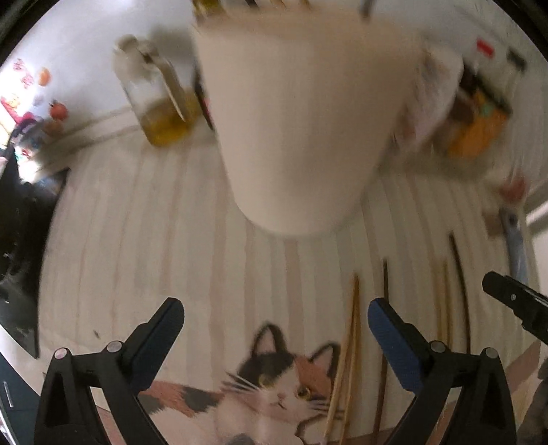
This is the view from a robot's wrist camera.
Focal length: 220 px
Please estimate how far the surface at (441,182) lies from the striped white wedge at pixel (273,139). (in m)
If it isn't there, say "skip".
skip
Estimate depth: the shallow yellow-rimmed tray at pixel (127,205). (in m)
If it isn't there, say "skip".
skip
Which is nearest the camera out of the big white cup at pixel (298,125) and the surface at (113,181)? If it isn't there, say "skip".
the big white cup at pixel (298,125)
